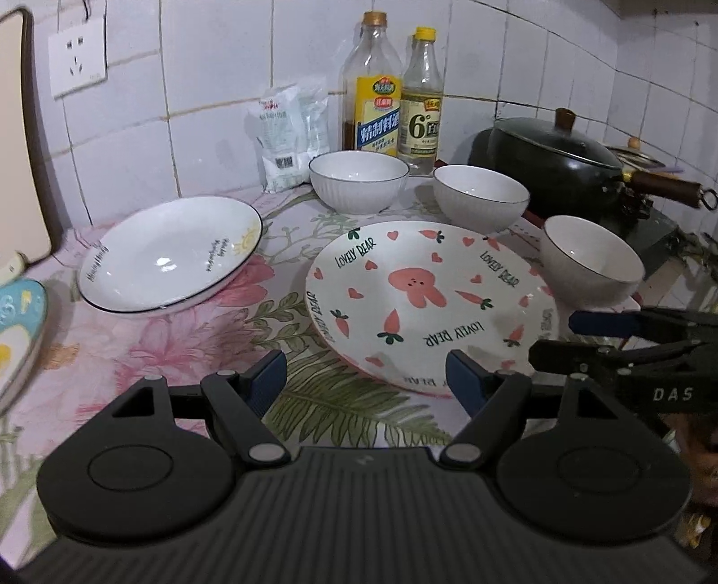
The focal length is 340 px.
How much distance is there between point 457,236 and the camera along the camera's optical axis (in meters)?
0.323

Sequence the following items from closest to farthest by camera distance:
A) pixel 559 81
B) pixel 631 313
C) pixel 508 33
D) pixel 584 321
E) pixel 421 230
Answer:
pixel 631 313 → pixel 584 321 → pixel 421 230 → pixel 508 33 → pixel 559 81

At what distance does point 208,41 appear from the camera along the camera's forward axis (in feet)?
1.042

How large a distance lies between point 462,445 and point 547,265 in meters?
0.270

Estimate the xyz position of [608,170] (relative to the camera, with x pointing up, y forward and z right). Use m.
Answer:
(0.167, 0.389, 0.372)

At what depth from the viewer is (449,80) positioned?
20.34 inches

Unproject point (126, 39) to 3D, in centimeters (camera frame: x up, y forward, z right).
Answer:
(30.2, 25.7, -29.6)

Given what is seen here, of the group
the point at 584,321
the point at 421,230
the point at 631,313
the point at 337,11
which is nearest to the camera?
the point at 631,313

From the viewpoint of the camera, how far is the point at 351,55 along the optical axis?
41.0cm

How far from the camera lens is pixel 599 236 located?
12.00 inches

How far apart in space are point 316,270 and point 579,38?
3.025ft

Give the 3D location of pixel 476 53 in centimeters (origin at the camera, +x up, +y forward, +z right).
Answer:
(42.5, 50.0, 21.3)

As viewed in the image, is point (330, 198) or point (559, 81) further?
point (559, 81)

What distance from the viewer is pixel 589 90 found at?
0.696 metres

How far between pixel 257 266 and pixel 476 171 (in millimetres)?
301

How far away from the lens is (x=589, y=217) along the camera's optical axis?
457mm

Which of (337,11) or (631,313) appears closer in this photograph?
(631,313)

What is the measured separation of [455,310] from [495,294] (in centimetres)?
4.6

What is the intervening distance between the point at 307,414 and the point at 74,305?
272 millimetres

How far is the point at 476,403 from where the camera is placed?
111 millimetres

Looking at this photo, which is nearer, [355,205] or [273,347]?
[273,347]

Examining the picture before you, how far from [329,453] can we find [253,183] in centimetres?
47.6

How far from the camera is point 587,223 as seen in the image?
0.311 meters
